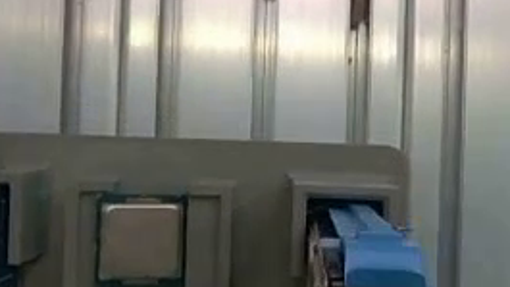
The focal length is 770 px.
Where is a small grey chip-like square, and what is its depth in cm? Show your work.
Position in the image: (141, 232)
Edge pixels: (139, 201), (139, 280)
Size in pixels = 280 - 201 = 79 px
True size: about 3.1 cm
Distance = focal length * true size / size in pixels = 770 * 3.1 / 79 = 30.2 cm
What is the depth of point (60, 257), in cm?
31.1
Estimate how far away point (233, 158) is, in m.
0.31
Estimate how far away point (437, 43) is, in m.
0.33
